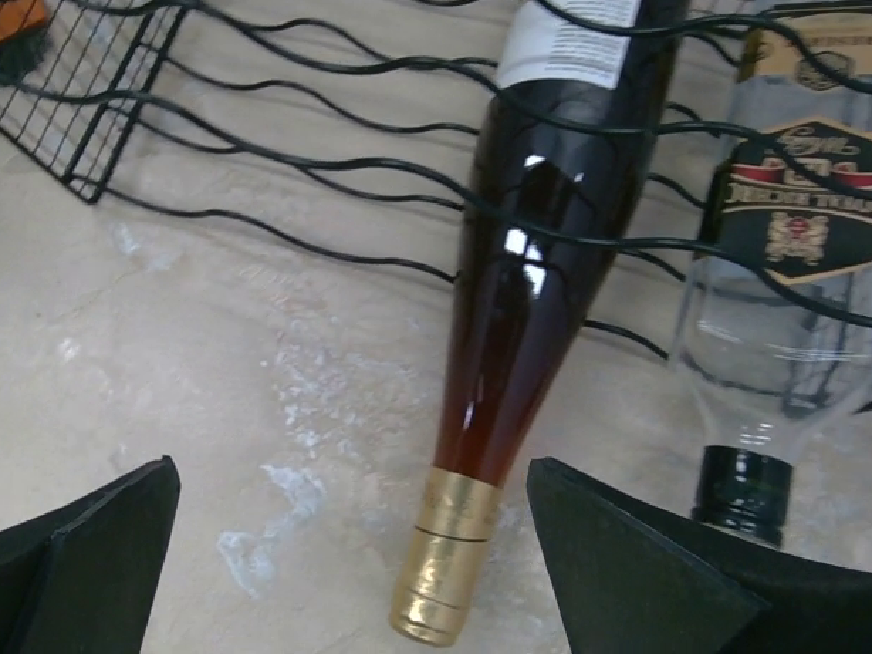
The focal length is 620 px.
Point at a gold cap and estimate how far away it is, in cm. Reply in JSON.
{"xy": [458, 518], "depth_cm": 23.2}
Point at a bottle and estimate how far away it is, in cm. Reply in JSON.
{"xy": [557, 177], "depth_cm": 24.1}
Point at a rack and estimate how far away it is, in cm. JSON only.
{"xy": [110, 100], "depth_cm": 34.2}
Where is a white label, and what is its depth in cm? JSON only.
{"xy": [561, 50], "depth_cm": 24.6}
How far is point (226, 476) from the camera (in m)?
0.290
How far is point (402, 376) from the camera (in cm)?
29.6
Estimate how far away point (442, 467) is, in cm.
24.0
